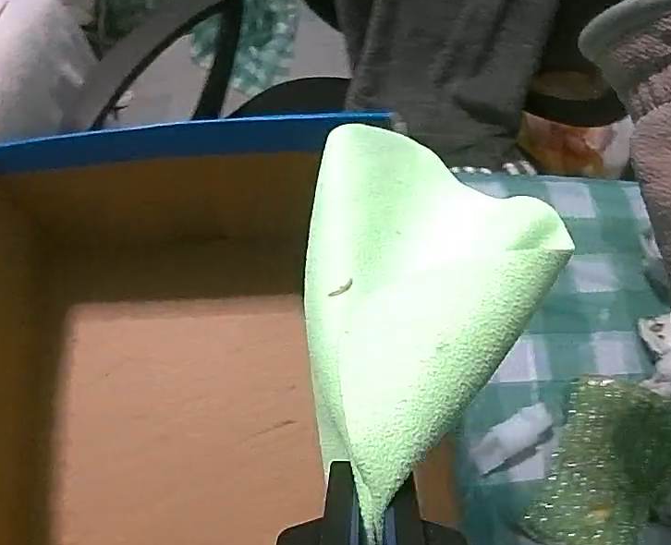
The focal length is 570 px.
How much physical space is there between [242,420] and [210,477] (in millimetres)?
38

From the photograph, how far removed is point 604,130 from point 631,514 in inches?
32.30

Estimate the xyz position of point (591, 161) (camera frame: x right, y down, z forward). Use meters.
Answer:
(0.458, -0.210, 0.937)

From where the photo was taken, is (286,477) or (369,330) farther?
(286,477)

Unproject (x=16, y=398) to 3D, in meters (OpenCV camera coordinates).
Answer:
(-0.192, 0.070, 0.295)

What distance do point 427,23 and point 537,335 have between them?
435mm

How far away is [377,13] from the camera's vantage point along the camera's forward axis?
63.5cm

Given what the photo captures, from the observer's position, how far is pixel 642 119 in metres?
0.15

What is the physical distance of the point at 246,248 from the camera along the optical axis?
0.37m

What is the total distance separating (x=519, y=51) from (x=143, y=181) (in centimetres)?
47.3

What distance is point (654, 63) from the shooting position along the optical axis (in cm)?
13.7

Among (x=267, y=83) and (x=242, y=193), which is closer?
(x=242, y=193)

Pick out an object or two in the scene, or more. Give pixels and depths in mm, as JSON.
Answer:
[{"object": "box", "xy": [183, 356], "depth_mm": 333}, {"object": "green cloth", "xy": [414, 300], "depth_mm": 120}]

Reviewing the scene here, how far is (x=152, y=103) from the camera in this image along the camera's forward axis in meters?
1.40

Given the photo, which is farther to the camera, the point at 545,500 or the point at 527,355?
the point at 527,355

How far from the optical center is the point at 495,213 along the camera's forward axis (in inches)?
5.32

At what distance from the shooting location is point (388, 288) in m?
0.13

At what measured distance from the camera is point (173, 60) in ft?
4.86
